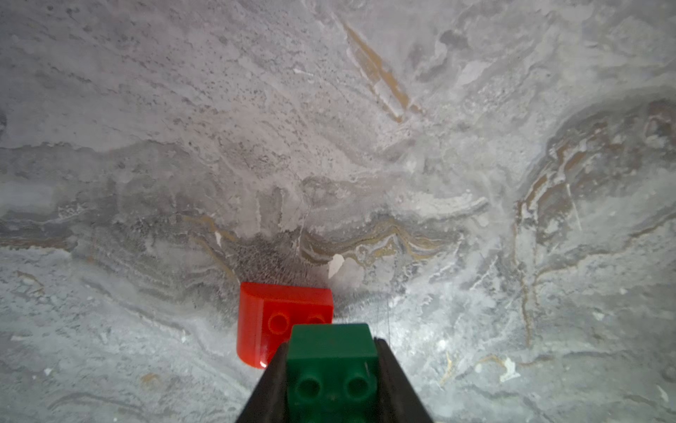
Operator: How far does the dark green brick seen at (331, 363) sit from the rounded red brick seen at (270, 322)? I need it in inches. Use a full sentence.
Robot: As the crow flies, the rounded red brick seen at (270, 322) to the dark green brick seen at (331, 363) is 1.5 inches.
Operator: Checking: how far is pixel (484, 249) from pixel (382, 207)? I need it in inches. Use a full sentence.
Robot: The distance from pixel (484, 249) to pixel (382, 207) is 2.4 inches.
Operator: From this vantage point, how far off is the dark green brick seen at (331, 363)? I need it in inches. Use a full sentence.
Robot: The camera's distance to the dark green brick seen at (331, 363) comes out to 2.9 inches.
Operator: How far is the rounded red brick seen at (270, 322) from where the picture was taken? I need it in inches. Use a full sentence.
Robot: The depth of the rounded red brick seen at (270, 322) is 4.0 inches.
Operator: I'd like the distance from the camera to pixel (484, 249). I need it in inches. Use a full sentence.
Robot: The camera's distance to pixel (484, 249) comes out to 5.1 inches.
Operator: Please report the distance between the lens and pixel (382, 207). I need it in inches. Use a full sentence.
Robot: The camera's distance to pixel (382, 207) comes out to 4.8 inches.
